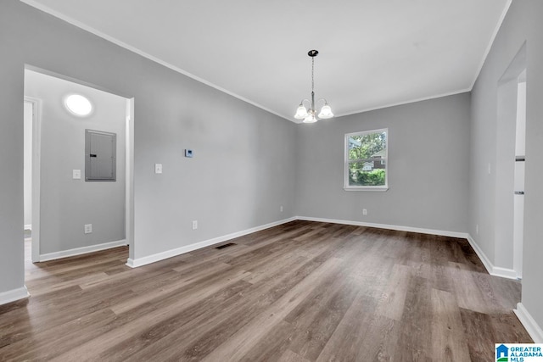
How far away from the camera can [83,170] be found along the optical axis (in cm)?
320

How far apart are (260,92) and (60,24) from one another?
267cm

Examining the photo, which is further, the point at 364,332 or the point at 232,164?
the point at 232,164

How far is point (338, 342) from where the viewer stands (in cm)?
143

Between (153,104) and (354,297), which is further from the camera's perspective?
(153,104)

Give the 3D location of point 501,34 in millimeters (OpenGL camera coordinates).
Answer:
(2291, 1460, -2184)

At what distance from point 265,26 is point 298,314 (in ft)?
8.95

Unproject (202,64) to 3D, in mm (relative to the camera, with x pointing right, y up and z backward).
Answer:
(-961, 1616, -3053)

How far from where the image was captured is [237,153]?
13.8 ft

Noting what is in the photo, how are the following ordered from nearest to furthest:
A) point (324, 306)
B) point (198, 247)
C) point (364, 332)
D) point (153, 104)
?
point (364, 332) < point (324, 306) < point (153, 104) < point (198, 247)

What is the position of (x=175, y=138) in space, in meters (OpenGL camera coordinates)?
(-1.37, 0.60, -3.12)

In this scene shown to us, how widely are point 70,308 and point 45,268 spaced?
4.31ft

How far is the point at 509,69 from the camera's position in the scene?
6.84 ft

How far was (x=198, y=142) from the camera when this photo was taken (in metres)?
3.43

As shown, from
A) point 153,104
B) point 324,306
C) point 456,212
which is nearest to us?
point 324,306

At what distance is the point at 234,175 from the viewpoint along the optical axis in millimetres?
4156

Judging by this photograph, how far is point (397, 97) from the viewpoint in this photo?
421 centimetres

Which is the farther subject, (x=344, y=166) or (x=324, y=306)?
(x=344, y=166)

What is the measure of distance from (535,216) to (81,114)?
4956 mm

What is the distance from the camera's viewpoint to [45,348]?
136 centimetres

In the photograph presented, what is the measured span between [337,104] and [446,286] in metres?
3.63

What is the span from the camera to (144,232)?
2.79 metres

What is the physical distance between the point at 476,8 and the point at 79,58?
3.89 m
